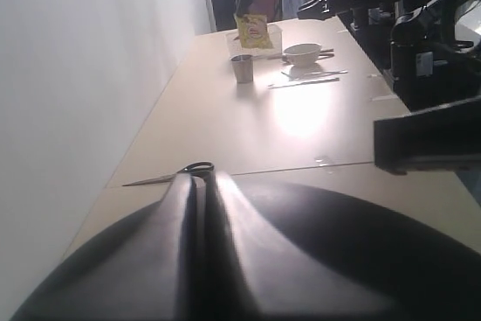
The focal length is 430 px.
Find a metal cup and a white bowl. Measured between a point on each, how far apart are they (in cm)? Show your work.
Metal cup: pixel (243, 69), depth ≈ 128.2 cm
White bowl: pixel (301, 52), depth ≈ 138.1 cm
Offset across the image ≈ 20.6 cm
Depth offset = 138.1 - 128.2 = 9.9 cm
Total distance = √(offset across the image² + depth offset²) = √(20.6² + 9.9²) = 22.9 cm
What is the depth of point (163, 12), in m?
1.327
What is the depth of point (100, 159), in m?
0.846
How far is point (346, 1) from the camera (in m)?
1.103
